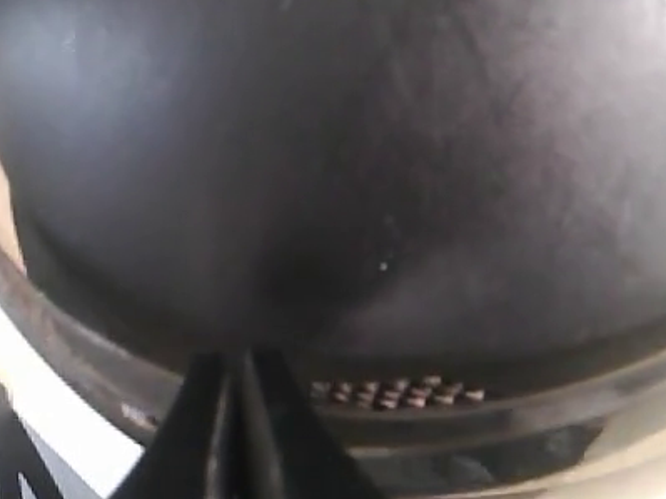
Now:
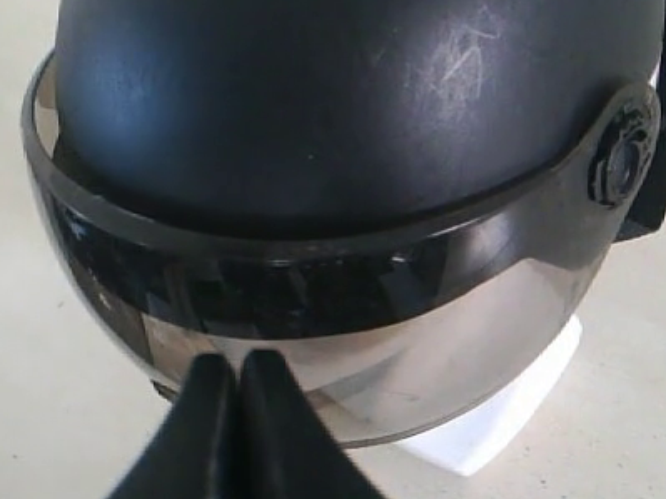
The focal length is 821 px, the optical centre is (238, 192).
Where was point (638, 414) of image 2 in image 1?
out of view
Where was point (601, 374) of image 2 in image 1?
out of view
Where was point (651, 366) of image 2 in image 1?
out of view
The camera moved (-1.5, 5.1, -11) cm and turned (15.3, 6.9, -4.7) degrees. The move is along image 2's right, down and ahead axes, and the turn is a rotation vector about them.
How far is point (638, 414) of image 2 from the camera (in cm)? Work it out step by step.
Same point in image 1: out of view, so can't triangulate
Depth ≈ 47.8 cm
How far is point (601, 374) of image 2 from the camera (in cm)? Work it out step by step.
Same point in image 1: out of view, so can't triangulate
Depth ≈ 49.7 cm
